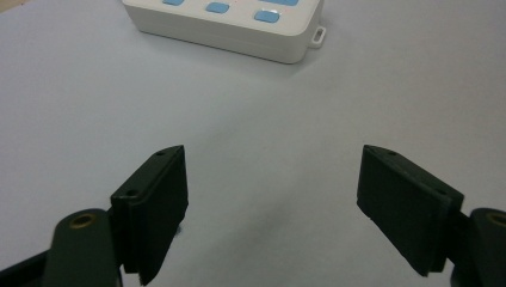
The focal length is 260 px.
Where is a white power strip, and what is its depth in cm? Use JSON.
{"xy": [267, 29], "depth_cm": 18.7}
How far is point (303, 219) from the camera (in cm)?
14.6
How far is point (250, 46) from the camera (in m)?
0.203
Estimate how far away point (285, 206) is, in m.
0.150
